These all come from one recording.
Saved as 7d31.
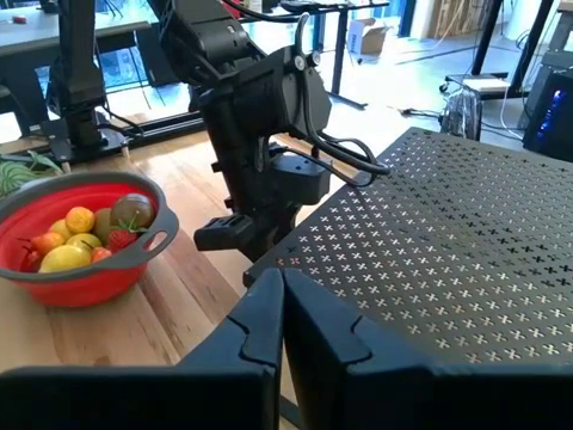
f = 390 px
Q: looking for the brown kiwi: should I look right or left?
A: Left
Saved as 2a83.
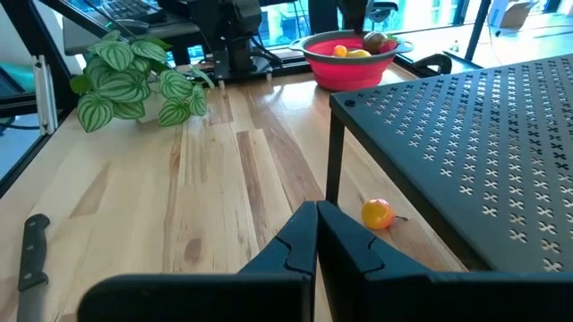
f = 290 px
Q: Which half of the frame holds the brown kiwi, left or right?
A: Right
